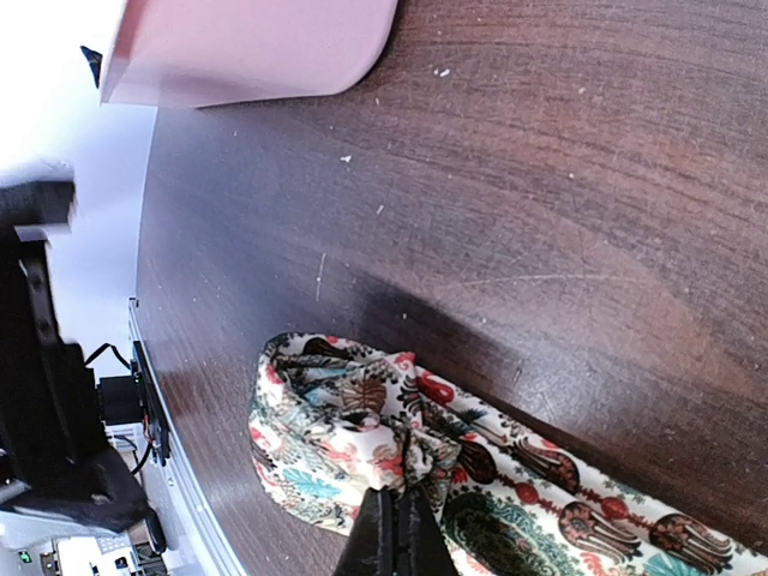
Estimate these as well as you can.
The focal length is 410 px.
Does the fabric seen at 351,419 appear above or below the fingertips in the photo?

In the photo, the fabric seen at 351,419 is above the fingertips.

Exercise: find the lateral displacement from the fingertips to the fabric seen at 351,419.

Laterally, the fabric seen at 351,419 lies away from the gripper tips by 10 mm to the left.

